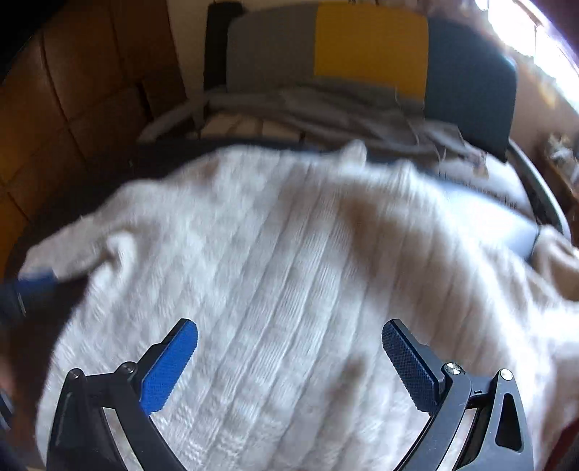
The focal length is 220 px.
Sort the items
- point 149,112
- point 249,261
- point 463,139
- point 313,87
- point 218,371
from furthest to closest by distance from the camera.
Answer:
point 149,112 > point 313,87 > point 463,139 > point 249,261 > point 218,371

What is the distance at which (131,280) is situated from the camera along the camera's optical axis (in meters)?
0.156

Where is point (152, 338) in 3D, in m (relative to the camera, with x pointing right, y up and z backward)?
(-0.096, -0.062, -0.130)

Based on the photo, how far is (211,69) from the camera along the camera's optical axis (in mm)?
702

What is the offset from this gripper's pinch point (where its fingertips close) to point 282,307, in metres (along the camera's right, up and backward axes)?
(-0.004, -0.001, -0.019)

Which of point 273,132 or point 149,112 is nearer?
point 273,132

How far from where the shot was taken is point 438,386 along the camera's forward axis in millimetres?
55

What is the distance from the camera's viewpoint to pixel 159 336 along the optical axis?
0.131m

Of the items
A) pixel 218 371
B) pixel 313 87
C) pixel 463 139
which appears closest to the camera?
pixel 218 371

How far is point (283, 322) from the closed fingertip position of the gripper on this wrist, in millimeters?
17

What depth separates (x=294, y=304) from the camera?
0.149 meters

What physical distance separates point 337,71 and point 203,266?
740 millimetres

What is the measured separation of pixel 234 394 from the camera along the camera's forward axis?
0.380ft

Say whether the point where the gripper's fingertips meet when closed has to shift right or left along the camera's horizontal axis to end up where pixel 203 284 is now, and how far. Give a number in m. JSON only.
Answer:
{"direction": "left", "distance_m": 0.063}

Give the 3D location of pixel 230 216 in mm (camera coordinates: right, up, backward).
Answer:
(-49, 30, -187)

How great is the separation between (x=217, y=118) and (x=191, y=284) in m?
0.646

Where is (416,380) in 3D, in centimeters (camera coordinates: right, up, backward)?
(5.2, -5.2, -6.9)

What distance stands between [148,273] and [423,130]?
0.646 metres

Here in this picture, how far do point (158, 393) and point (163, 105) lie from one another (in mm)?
1314

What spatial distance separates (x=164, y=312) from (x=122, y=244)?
94 mm

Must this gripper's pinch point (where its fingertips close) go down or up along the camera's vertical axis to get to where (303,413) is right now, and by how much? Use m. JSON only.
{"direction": "down", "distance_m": 0.060}

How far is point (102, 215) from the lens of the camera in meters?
0.217

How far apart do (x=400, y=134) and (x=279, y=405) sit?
58.4cm

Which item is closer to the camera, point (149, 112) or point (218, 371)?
point (218, 371)

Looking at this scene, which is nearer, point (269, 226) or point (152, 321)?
point (152, 321)

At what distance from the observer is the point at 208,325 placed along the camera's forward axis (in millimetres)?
141

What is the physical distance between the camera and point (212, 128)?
569 millimetres
